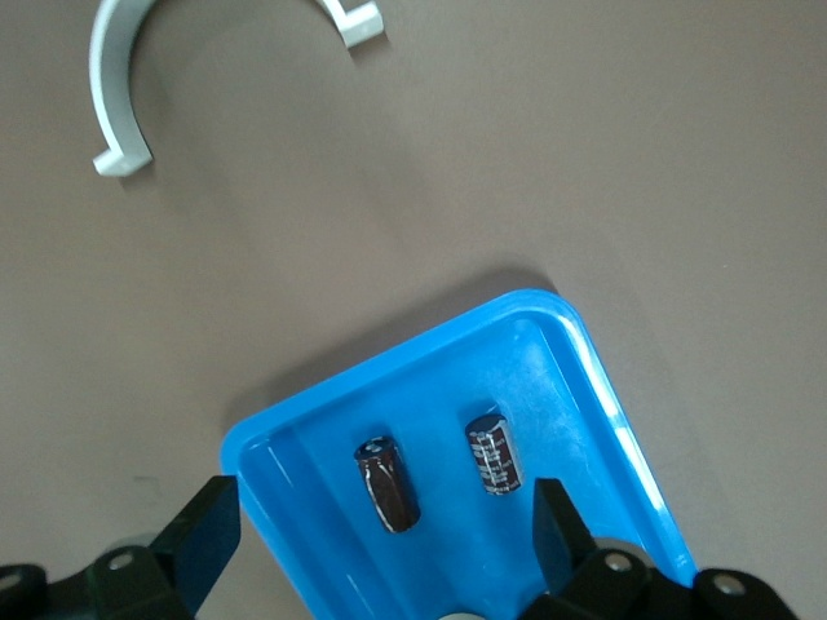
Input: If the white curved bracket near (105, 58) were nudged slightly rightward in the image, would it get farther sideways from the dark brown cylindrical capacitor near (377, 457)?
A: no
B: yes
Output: A
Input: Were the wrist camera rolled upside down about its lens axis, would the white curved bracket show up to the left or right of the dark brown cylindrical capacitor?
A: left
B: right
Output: B
